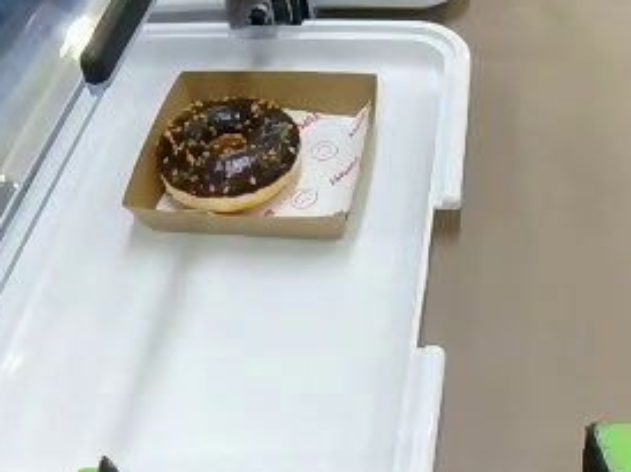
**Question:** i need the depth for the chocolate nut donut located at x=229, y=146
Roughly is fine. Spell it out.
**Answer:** Twenty-one inches

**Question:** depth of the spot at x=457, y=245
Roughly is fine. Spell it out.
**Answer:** Nineteen inches

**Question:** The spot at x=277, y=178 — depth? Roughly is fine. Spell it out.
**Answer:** Twenty inches

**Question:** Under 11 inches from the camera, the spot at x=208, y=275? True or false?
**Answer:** False

